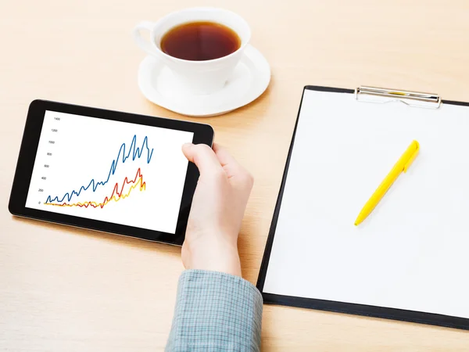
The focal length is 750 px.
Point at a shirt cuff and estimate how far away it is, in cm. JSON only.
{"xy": [216, 313], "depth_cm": 77.2}
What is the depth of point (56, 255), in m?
0.860
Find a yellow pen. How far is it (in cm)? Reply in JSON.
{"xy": [389, 181], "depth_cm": 86.3}
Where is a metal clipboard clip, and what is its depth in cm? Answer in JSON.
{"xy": [398, 97], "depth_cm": 94.5}
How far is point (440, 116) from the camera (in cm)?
92.6
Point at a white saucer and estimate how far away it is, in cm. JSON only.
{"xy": [212, 102], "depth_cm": 95.4}
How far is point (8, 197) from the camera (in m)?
0.907
